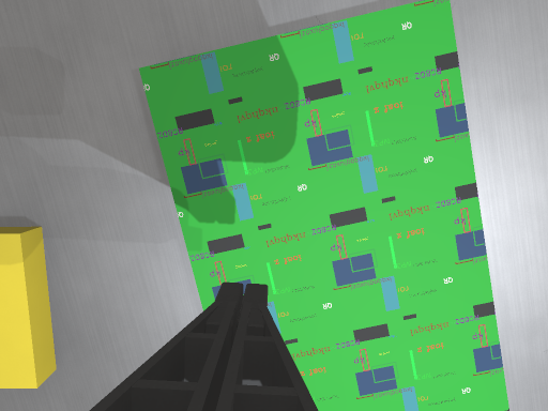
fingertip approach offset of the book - 68 mm
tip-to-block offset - 137 mm left / 35 mm down / 66 mm forward
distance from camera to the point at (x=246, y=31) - 216 mm
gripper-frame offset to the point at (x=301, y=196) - 27 mm right / 33 mm up / 68 mm forward
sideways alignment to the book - 50 mm right
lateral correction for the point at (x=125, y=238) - 83 mm left
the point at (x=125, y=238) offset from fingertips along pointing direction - 87 mm
